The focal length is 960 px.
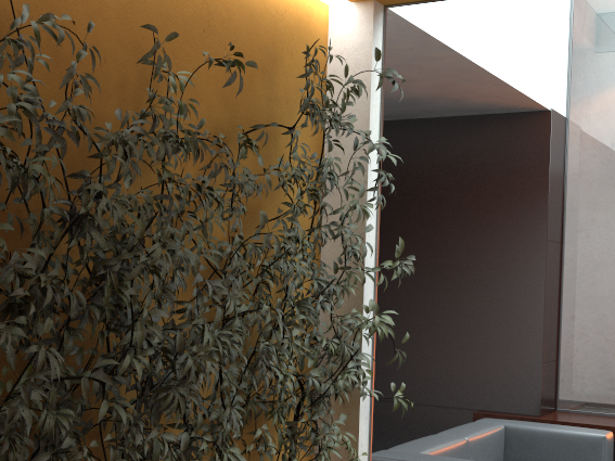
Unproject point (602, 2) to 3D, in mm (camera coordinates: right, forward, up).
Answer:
(2376, 7971, 1828)

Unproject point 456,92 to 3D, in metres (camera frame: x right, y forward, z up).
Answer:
(1.07, 7.07, 0.99)

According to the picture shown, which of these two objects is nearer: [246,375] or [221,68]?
[246,375]

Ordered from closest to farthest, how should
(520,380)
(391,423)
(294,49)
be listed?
1. (294,49)
2. (520,380)
3. (391,423)

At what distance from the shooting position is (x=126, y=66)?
359 cm

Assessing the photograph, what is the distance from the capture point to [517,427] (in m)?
6.57

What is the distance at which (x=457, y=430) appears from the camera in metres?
6.19

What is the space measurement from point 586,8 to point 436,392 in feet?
11.0

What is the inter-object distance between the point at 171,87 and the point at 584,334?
204 inches

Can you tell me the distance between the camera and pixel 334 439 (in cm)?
436

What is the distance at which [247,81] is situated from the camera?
4.31 m

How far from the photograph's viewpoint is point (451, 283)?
7.92 meters

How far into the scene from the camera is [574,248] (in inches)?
312

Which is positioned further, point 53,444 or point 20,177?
point 53,444

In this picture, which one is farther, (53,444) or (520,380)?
(520,380)

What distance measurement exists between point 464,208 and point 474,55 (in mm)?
2024

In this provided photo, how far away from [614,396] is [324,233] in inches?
166

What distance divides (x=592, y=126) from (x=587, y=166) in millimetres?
325

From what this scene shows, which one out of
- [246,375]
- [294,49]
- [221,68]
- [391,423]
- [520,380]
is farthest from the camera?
[391,423]

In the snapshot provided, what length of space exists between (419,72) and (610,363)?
3.00 m

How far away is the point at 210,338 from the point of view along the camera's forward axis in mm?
3188

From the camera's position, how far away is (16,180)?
2.71 metres

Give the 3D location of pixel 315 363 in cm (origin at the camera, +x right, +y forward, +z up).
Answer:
(4, 469, -66)
